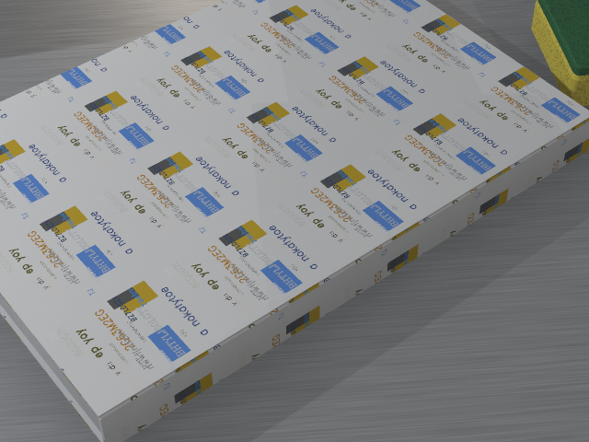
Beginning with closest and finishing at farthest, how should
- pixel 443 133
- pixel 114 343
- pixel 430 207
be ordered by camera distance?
1. pixel 114 343
2. pixel 430 207
3. pixel 443 133

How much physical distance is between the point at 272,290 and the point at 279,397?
40 mm

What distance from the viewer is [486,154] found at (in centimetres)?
48.4

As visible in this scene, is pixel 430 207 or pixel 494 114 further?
pixel 494 114

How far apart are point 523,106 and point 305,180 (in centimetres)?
10.5

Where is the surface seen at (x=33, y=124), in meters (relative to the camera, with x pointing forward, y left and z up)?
(0.502, 0.113, 0.042)

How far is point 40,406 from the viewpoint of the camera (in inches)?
16.73

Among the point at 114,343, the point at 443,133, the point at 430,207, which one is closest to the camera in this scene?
the point at 114,343

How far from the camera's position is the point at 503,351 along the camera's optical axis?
0.44 m

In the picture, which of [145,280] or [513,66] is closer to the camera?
[145,280]

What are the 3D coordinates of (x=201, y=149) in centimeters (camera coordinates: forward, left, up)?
(48.9, 3.9, 3.0)

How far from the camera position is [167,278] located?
17.31 inches

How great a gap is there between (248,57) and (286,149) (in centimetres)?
6.5

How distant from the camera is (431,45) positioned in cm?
53.6

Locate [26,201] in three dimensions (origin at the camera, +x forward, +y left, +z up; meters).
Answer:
(0.469, 0.109, 0.008)

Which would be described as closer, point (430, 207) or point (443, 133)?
point (430, 207)

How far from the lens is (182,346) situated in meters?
0.42

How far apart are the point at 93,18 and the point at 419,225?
22.5 centimetres

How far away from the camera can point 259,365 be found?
43.6cm

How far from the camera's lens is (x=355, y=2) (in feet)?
1.84

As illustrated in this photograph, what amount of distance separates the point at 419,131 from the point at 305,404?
13.7 centimetres

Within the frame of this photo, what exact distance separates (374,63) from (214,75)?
2.85 inches

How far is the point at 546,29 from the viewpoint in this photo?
0.55m
